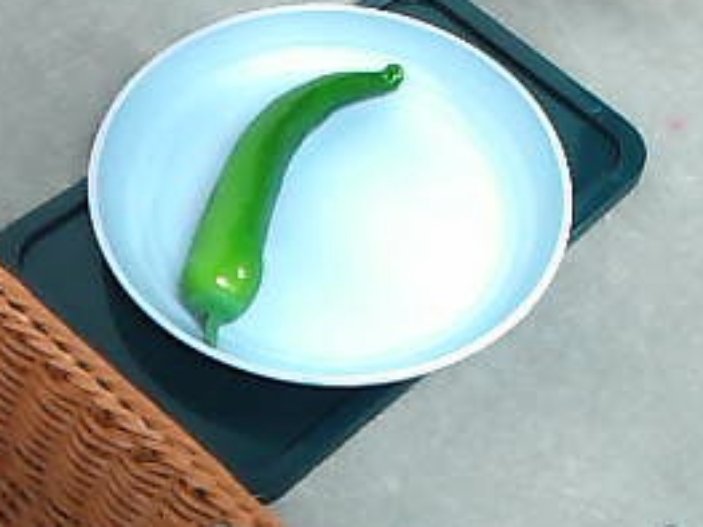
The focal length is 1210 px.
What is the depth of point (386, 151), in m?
0.551
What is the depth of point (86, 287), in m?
0.494
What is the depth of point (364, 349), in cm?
49.2
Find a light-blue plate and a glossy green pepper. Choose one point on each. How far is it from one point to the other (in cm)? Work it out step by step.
Light-blue plate: at (420, 220), depth ~ 53.1 cm
Glossy green pepper: at (225, 258), depth ~ 47.3 cm
Difference across the image ~ 7.7 cm
Depth difference = 53.1 - 47.3 = 5.8 cm
Distance = sqrt(difference across the image**2 + depth difference**2) = sqrt(7.7**2 + 5.8**2) = 9.6 cm
